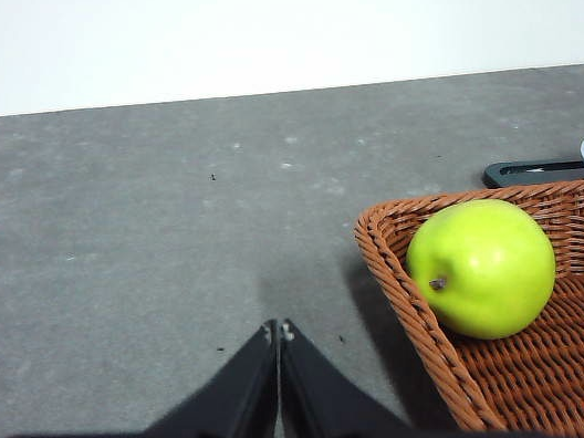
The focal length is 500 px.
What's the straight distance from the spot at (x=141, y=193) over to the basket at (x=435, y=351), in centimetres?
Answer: I'd say 34.9 cm.
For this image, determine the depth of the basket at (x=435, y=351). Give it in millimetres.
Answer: I'd say 214 mm.
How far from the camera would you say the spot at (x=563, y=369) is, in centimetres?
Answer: I'd say 26.0 cm.
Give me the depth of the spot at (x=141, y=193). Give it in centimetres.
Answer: 48.4 cm.
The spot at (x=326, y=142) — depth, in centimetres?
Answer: Roughly 58.2 cm.
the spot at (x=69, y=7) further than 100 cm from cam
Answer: No
